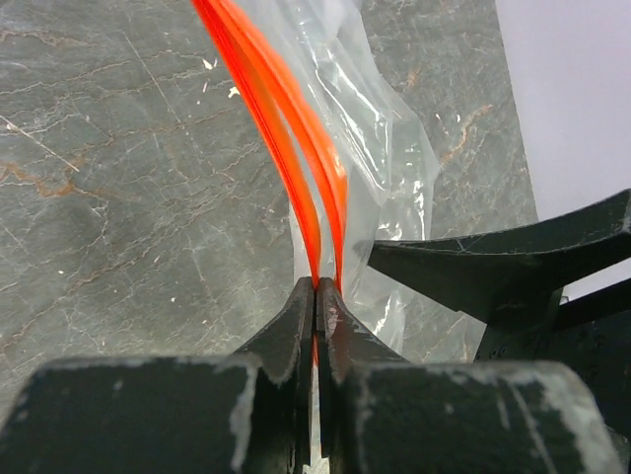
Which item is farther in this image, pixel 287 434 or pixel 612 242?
pixel 612 242

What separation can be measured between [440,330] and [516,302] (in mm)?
262

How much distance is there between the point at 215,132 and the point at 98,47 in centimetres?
8.3

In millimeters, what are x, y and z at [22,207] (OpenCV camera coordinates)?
(-155, -15, 196)

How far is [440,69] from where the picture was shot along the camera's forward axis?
1.529 ft

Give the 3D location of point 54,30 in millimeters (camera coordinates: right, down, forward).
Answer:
(-149, -115, 213)

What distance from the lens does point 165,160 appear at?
0.805 feet

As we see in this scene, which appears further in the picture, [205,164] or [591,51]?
[591,51]

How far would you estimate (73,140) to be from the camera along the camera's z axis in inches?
8.41

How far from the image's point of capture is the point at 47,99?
20.8 centimetres

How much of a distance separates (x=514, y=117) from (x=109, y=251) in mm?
594

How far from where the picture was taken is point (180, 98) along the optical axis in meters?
0.256

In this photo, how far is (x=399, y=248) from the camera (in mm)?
180

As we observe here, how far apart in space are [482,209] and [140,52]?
42.4 centimetres

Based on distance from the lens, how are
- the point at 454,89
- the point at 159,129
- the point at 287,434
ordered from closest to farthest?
the point at 287,434
the point at 159,129
the point at 454,89

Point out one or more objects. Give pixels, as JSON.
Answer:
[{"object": "orange-red zipper", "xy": [295, 128]}]

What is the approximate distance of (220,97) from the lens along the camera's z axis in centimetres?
27.5

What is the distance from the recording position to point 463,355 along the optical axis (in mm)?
443
